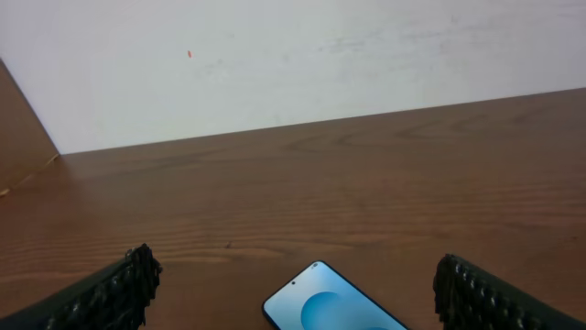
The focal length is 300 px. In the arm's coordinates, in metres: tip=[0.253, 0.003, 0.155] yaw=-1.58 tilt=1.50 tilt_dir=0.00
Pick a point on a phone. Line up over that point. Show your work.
Phone: at (335, 307)
Where the gripper would land: below the image
Error right in the image ≈ 0.014 m
Error up in the image ≈ 0.090 m
Image right, in the arm's axes = (cos(yaw), sin(yaw)) = (cos(-1.58), sin(-1.58)) = (-0.009, -1.000)
Image up, in the arm's axes = (-sin(yaw), cos(yaw)) = (1.000, -0.009)
Move = error right * image right + error up * image up = 0.014 * (-0.009, -1.000) + 0.090 * (1.000, -0.009) = (0.090, -0.015) m
New position = tip + move = (0.253, 0.003) + (0.090, -0.015) = (0.343, -0.012) m
Distance to move = sqrt(0.090^2 + (-0.015)^2) = 0.091 m
Lined up before the move (within 0.02 m)? 0.091 >= 0.02, so no
